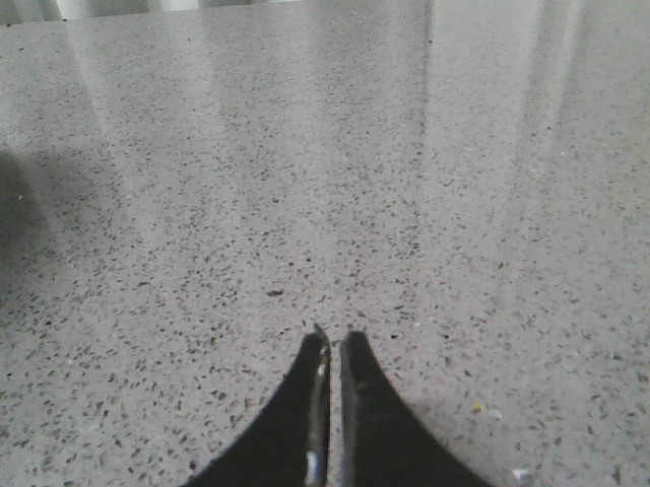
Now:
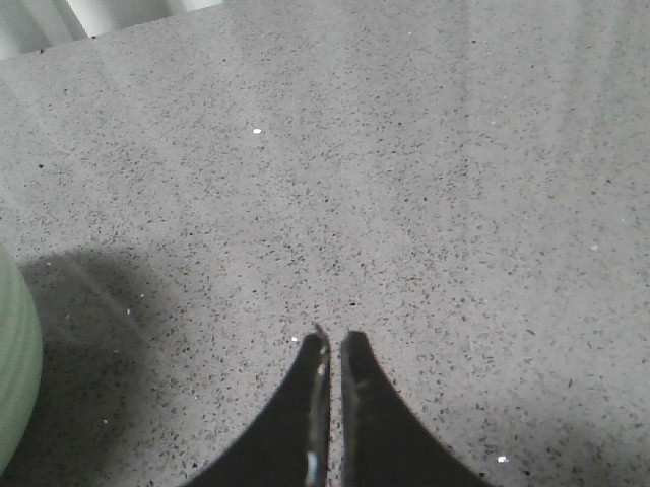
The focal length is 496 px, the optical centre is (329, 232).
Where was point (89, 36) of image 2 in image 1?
[62, 18]
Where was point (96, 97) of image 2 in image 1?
[51, 54]
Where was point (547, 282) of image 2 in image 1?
[483, 191]
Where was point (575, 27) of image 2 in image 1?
[523, 38]
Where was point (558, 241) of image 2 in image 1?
[496, 164]
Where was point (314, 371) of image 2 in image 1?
on the gripper
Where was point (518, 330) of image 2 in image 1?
[449, 223]
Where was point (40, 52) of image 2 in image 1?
[6, 26]
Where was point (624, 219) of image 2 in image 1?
[562, 152]
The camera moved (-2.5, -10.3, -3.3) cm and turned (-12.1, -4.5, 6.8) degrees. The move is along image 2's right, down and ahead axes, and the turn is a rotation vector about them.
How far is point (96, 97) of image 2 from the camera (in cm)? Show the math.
In image 1: (51, 54)
Lens distortion: small
With the camera's turn undone = (51, 54) rotated by (12.1, 4.5, -6.8) degrees = (50, -29)
Disparity in y = -29 - 97 = -126 px
Pixels from centre = -29 - 232 = -261 px
Depth = (focal length · move down - pixels from centre · move ahead) / disparity = (496 · (-10.3) - (-261) · (-3.3)) / (-126) = (-5108.8 - 861.3) / (-126) = -5970.1 / (-126) = 47.4 cm
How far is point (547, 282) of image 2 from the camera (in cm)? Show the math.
In image 1: (483, 191)
Lens distortion: small
With the camera's turn undone = (483, 191) rotated by (12.1, 4.5, -6.8) degrees = (522, 57)
Disparity in y = 57 - 282 = -225 px
Pixels from centre = 57 - 232 = -175 px
Depth = (focal length · move down - pixels from centre · move ahead) / disparity = (496 · (-10.3) - (-175) · (-3.3)) / (-225) = (-5108.8 - 577.5) / (-225) = -5686.3 / (-225) = 25.3 cm
